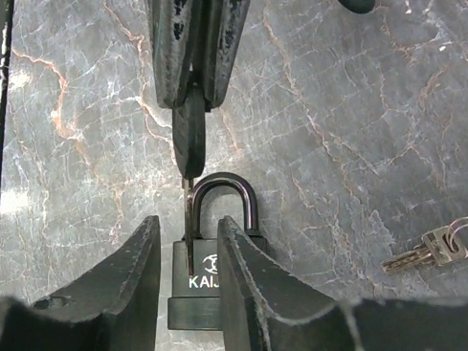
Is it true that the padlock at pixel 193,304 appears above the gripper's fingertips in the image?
no
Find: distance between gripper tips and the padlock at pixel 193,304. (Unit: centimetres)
8.1
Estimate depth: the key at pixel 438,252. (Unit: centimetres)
21.2
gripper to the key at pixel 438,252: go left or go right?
right
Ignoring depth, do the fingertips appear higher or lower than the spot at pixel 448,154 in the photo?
lower
